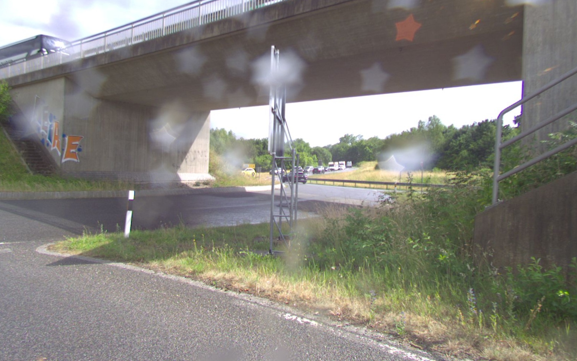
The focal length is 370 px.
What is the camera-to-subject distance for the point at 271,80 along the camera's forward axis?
6.18m

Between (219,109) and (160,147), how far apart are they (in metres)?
4.80

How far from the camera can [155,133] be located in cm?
2485

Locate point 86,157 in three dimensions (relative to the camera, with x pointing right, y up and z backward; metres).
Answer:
(-11.68, 1.31, -20.99)

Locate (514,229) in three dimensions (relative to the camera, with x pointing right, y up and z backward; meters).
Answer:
(2.76, -0.58, -4.81)

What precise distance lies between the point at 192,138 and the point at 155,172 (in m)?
4.01

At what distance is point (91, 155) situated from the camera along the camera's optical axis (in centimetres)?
2112

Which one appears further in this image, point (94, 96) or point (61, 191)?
point (94, 96)

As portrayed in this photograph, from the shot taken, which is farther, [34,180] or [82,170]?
[82,170]

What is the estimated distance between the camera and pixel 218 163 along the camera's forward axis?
100ft

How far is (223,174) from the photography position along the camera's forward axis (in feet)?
99.7

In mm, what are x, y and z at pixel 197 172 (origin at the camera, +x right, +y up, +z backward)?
(-6984, 570, -28167)

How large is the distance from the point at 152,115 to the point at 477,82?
19115mm

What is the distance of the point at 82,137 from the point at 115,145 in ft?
6.92

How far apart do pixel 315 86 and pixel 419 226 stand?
1196cm

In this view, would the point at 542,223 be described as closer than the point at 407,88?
Yes

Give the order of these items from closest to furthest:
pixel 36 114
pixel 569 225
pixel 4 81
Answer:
pixel 569 225 < pixel 4 81 < pixel 36 114

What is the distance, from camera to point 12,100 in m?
23.0

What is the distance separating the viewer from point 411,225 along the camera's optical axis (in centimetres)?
710

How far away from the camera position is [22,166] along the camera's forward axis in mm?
18378

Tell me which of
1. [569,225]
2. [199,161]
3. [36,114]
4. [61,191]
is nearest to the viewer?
[569,225]

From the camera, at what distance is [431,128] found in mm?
75268

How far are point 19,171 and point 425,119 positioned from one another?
73238mm
